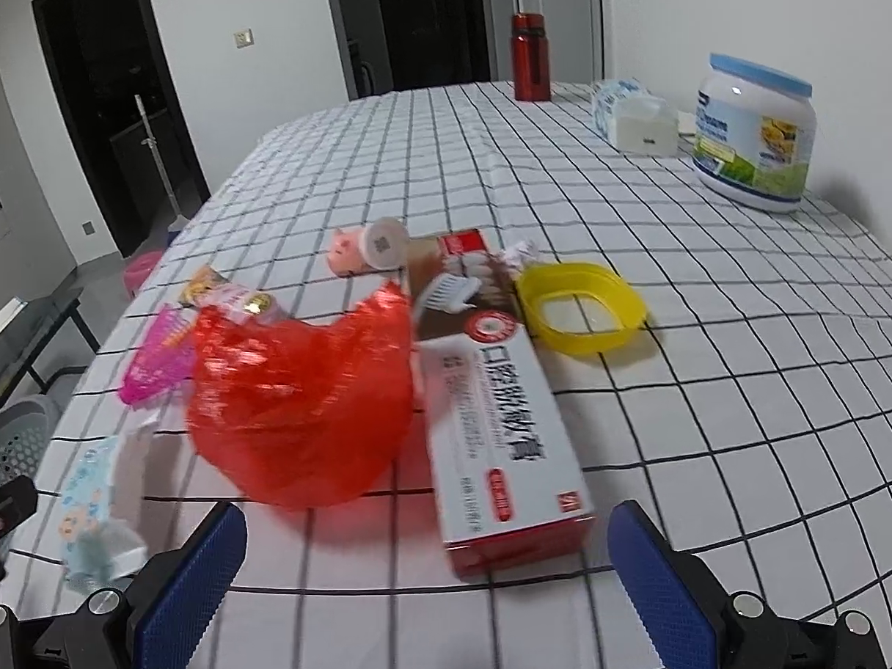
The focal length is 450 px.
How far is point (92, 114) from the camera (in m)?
1.815
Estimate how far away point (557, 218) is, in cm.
35.5
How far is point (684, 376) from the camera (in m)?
0.222
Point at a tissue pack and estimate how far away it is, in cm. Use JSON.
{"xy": [634, 111], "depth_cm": 43.3}
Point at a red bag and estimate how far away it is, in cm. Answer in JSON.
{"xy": [307, 390], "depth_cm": 16.5}
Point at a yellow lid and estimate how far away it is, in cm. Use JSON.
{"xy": [579, 309], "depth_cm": 26.8}
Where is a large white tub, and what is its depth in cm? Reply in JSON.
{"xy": [755, 133], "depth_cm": 29.7}
